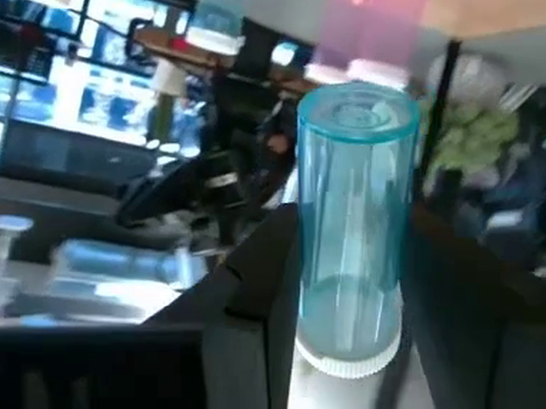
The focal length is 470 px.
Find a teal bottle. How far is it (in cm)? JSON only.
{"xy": [352, 223], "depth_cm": 9.5}
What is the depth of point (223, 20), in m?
0.238
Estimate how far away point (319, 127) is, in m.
0.089
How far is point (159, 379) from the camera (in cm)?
3.6
